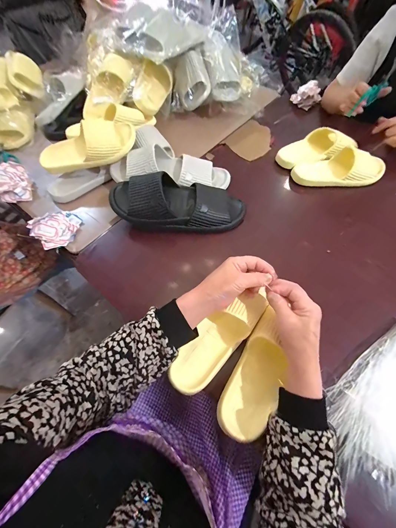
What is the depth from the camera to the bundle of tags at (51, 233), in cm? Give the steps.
Edge pixels: (29, 232), (82, 223)
Physical span parallel to the image plane ≈ 13.0 cm
Span in pixels = √((82 - 29)² + (232 - 223)²) = 54 px
Focal length ≈ 240 px
Depth = focal length · physical span / span in pixels = 240 · 13.0 / 54 = 57.8 cm
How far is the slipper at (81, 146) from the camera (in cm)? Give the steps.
Edge pixels: (40, 153), (135, 134)
Physical span parallel to the image plane ≈ 24.9 cm
Span in pixels = √((135 - 40)² + (153 - 134)²) = 97 px
Depth = focal length · physical span / span in pixels = 240 · 24.9 / 97 = 61.6 cm
